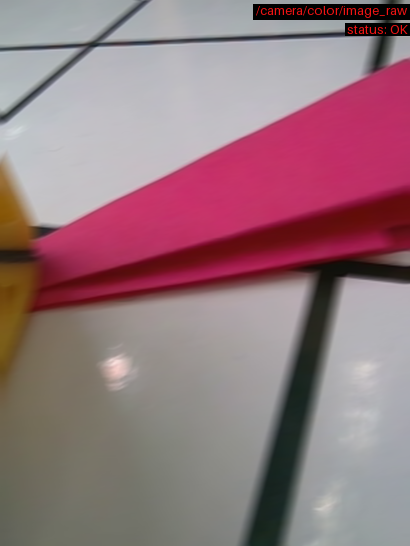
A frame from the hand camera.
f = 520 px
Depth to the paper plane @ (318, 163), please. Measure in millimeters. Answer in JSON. {"value_mm": 96}
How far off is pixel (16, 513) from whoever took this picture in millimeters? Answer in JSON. {"value_mm": 63}
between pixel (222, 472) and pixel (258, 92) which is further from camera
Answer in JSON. {"value": "pixel (258, 92)"}
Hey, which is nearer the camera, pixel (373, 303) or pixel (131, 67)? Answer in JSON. {"value": "pixel (373, 303)"}
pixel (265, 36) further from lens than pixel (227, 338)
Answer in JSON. {"value": true}
